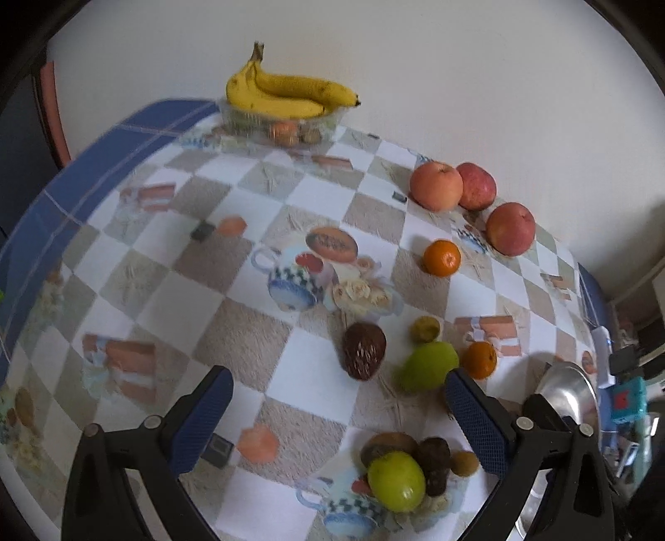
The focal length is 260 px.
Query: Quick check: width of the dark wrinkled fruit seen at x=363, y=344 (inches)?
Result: 1.3 inches
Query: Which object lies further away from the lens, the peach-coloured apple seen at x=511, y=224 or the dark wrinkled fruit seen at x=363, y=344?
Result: The peach-coloured apple
